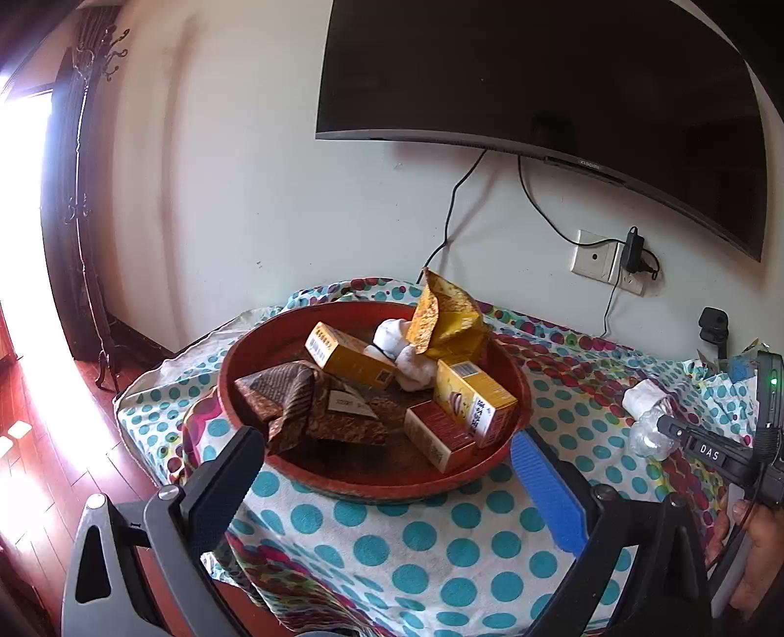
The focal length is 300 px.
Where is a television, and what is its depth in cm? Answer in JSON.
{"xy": [420, 85], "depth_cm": 36.1}
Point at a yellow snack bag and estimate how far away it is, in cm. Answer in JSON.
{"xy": [447, 326], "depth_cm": 31.2}
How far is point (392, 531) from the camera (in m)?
0.18
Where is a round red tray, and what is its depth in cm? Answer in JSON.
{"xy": [393, 472], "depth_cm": 23.3}
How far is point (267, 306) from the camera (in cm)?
80.6
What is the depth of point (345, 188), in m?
0.59
